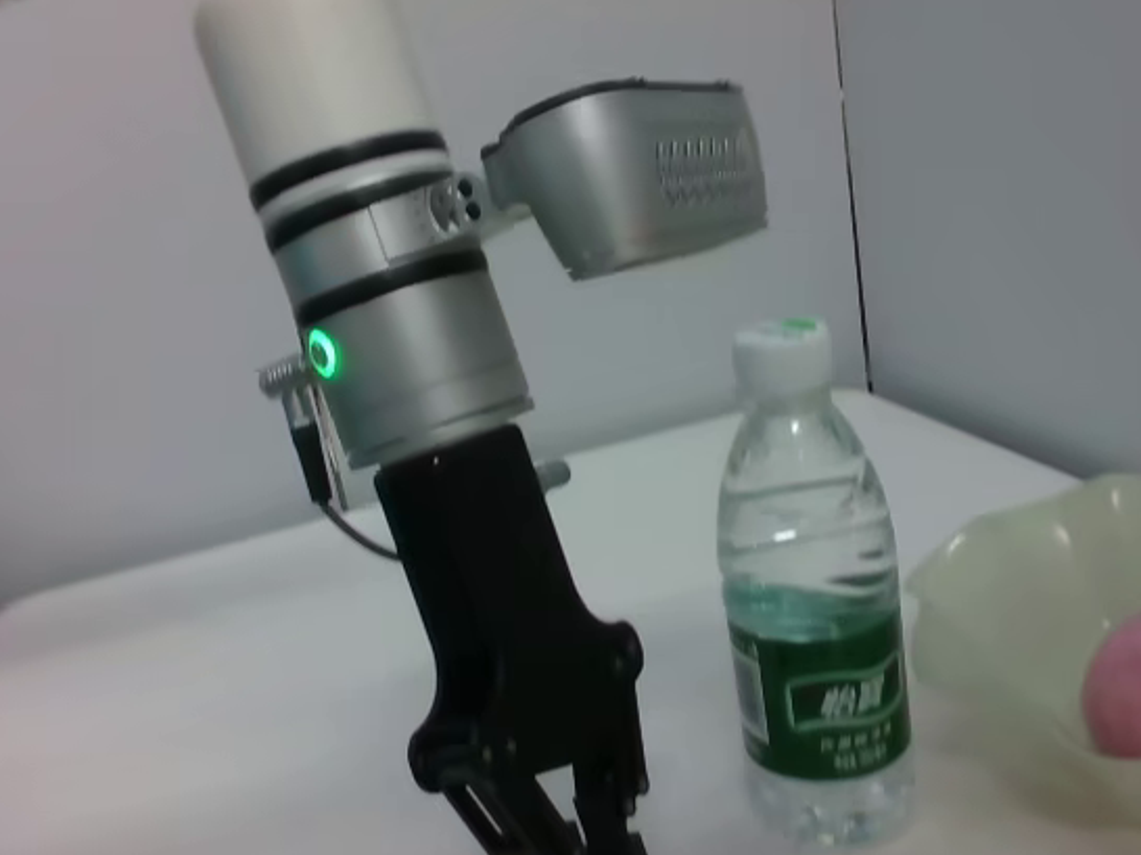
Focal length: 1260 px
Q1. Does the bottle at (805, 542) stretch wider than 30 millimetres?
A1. yes

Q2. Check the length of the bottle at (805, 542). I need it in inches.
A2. 7.2

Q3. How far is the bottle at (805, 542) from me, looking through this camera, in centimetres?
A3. 41.1

